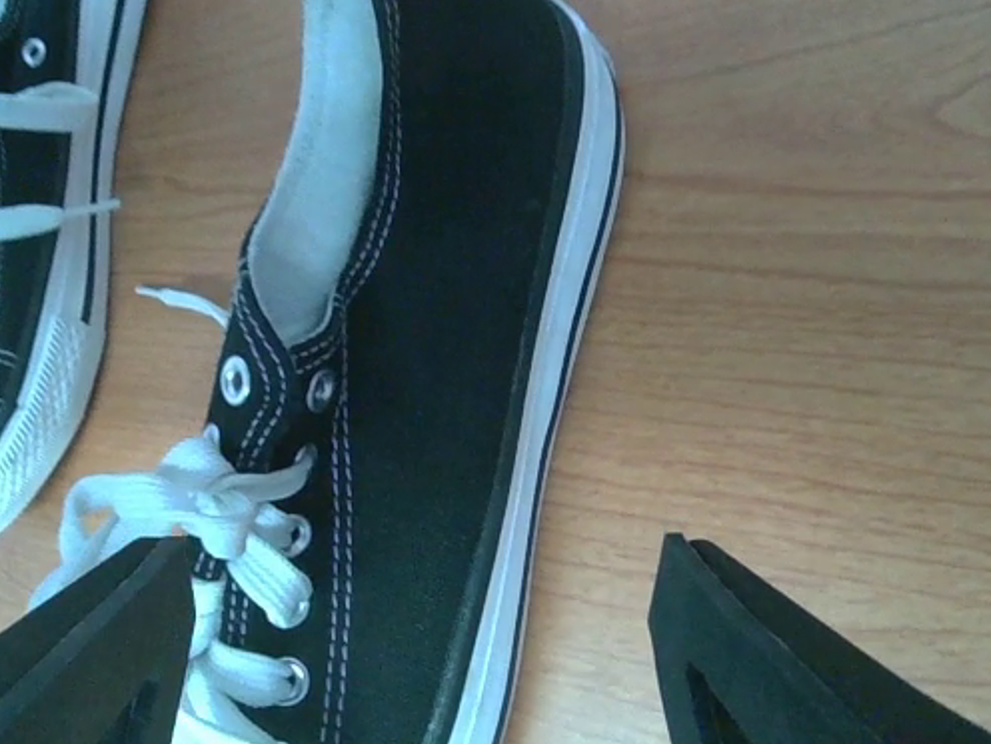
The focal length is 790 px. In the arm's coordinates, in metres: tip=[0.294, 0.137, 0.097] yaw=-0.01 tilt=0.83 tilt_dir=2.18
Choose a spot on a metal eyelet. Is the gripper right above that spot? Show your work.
Metal eyelet: pixel (236, 377)
Where the gripper would land: (642, 527)
Error right in the image ≈ -0.062 m
Error up in the image ≈ 0.029 m
Image right, in the arm's axes = (cos(yaw), sin(yaw)) = (cos(-0.01), sin(-0.01)) = (1.000, -0.010)
Image up, in the arm's axes = (-sin(yaw), cos(yaw)) = (0.010, 1.000)
Move = error right * image right + error up * image up = -0.062 * (1.000, -0.010) + 0.029 * (0.010, 1.000) = (-0.062, 0.030) m
New position = tip + move = (0.294, 0.137) + (-0.062, 0.030) = (0.232, 0.167) m
Distance to move = sqrt((-0.062)^2 + 0.030^2) = 0.069 m
Lined up (within 0.02 m)? 0.069 >= 0.02, so no
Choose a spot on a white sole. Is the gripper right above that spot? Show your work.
White sole: pixel (600, 153)
Where the gripper would land: (642, 527)
Error right in the image ≈ 0.000 m
Error up in the image ≈ 0.079 m
Image right, in the arm's axes = (cos(yaw), sin(yaw)) = (cos(-0.01), sin(-0.01)) = (1.000, -0.010)
Image up, in the arm's axes = (-sin(yaw), cos(yaw)) = (0.010, 1.000)
Move = error right * image right + error up * image up = 0.000 * (1.000, -0.010) + 0.079 * (0.010, 1.000) = (0.001, 0.079) m
New position = tip + move = (0.294, 0.137) + (0.001, 0.079) = (0.295, 0.216) m
Distance to move = sqrt(0.001^2 + 0.079^2) = 0.079 m
Lined up (within 0.02 m)? 0.079 >= 0.02, so no
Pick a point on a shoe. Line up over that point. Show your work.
Shoe: pixel (0, 121)
Where the gripper would land: (642, 527)
Error right in the image ≈ -0.174 m
Error up in the image ≈ 0.113 m
Image right, in the arm's axes = (cos(yaw), sin(yaw)) = (cos(-0.01), sin(-0.01)) = (1.000, -0.010)
Image up, in the arm's axes = (-sin(yaw), cos(yaw)) = (0.010, 1.000)
Move = error right * image right + error up * image up = -0.174 * (1.000, -0.010) + 0.113 * (0.010, 1.000) = (-0.173, 0.115) m
New position = tip + move = (0.294, 0.137) + (-0.173, 0.115) = (0.121, 0.252) m
Distance to move = sqrt((-0.173)^2 + 0.115^2) = 0.208 m
Lined up already (within 0.02 m)? 0.208 >= 0.02, so no
